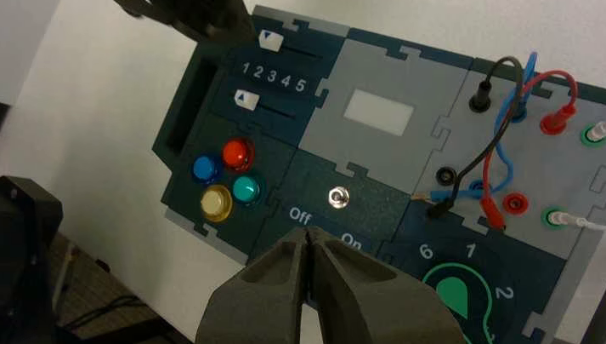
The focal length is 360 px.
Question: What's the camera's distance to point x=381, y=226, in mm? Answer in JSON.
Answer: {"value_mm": 269}

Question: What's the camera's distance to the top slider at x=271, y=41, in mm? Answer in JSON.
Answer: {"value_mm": 324}

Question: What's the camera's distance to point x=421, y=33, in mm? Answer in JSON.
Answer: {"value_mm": 367}

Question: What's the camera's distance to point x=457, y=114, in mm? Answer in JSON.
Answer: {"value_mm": 262}

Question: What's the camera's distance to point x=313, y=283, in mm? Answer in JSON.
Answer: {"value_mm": 128}

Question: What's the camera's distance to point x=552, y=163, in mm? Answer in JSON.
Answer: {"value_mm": 238}

